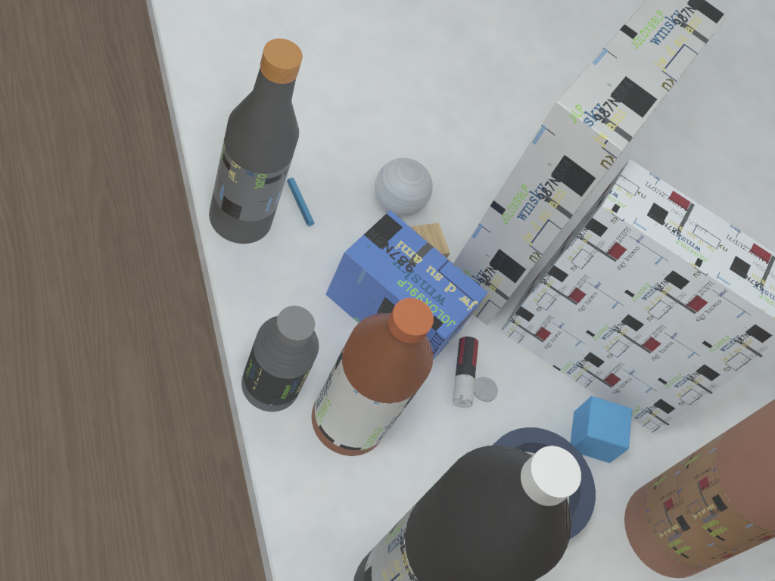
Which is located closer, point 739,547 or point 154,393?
point 739,547

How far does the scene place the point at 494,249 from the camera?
89.5 cm

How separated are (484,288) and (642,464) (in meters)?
0.221

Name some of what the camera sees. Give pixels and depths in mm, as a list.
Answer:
- ball [403,186]: 968 mm
- bottle [258,149]: 829 mm

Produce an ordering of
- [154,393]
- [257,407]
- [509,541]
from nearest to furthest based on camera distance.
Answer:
[509,541]
[257,407]
[154,393]

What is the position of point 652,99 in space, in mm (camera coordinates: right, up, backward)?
(200, 144, -770)

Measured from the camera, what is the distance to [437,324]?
2.857ft

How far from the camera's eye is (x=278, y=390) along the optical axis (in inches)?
33.03

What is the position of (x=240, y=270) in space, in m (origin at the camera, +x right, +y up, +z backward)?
(-0.135, 0.018, -0.937)

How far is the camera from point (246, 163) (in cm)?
84.5

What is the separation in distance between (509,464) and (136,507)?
111.2 centimetres

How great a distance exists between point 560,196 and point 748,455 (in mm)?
241

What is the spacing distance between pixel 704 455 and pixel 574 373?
0.179 meters

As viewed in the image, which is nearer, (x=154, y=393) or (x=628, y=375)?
(x=628, y=375)

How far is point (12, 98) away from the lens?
1882mm

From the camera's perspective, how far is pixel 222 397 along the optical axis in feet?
5.613

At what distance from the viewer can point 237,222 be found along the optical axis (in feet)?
3.017

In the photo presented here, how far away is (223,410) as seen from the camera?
1.700 metres
